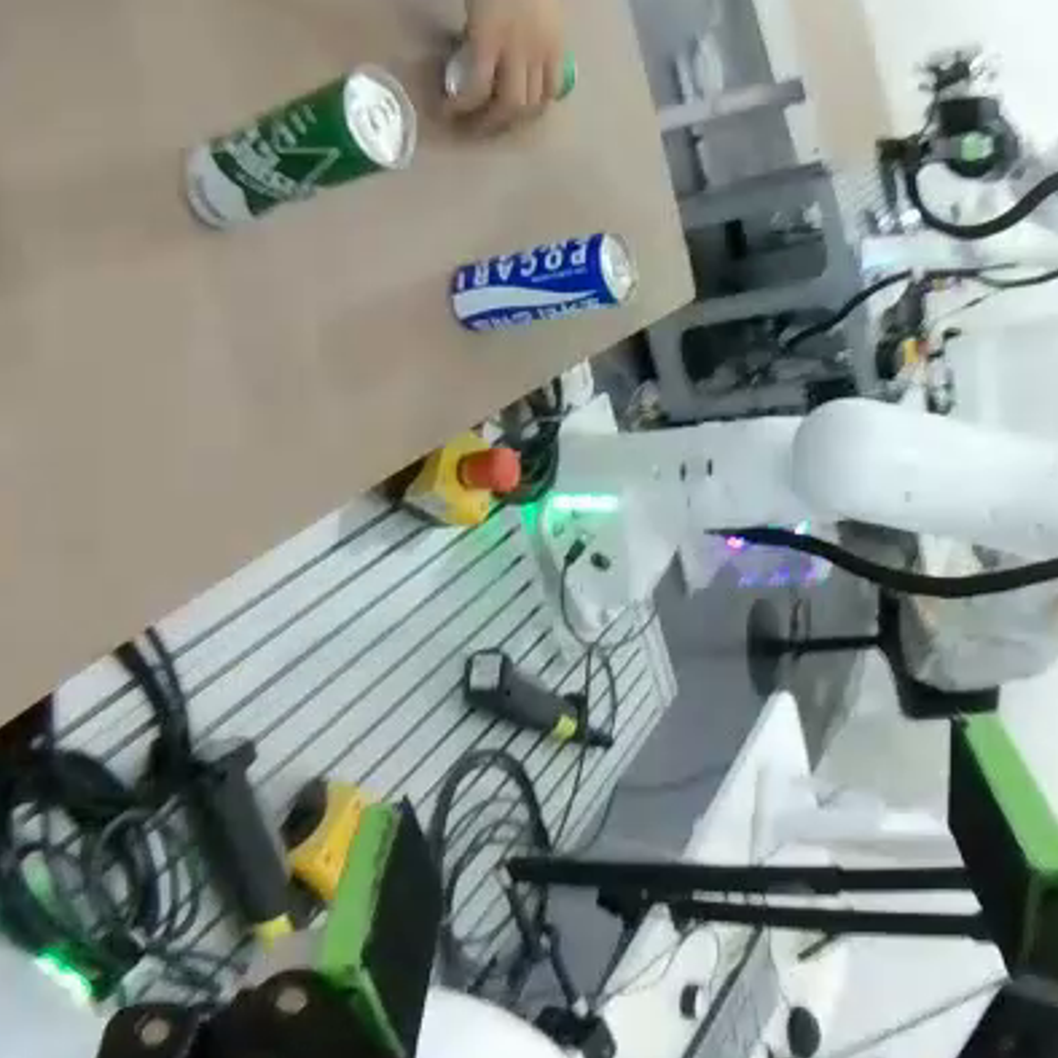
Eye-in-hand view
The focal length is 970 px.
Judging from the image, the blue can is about 13.8 centimetres long.
